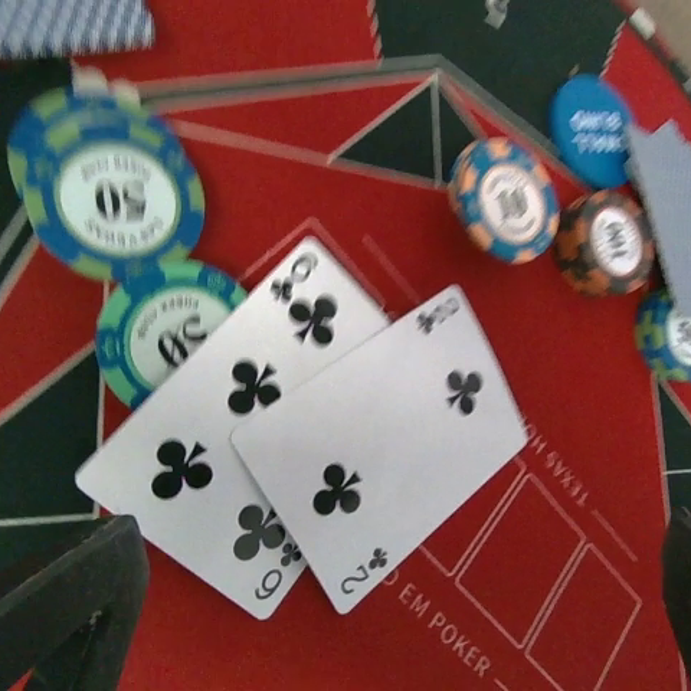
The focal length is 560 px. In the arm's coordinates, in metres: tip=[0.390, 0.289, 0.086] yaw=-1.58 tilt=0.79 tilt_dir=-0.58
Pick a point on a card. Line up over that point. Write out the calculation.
Card: at (369, 457)
Spot straight below the gripper: (288, 516)
Gap right in the image ≈ 0.023 m
Gap up in the image ≈ 0.016 m
Image right, in the arm's axes = (cos(yaw), sin(yaw)) = (cos(-1.58), sin(-1.58)) = (-0.009, -1.000)
Image up, in the arm's axes = (-sin(yaw), cos(yaw)) = (1.000, -0.009)
Move = gap right × image right + gap up × image up = 0.023 × (-0.009, -1.000) + 0.016 × (1.000, -0.009) = (0.016, -0.023) m
Target = tip + move = (0.390, 0.289) + (0.016, -0.023) = (0.406, 0.266) m
Length of the move = √(0.016² + (-0.023)²) = 0.028 m
Lined up before moving (within 0.02 m)? 0.028 ≥ 0.02, so no
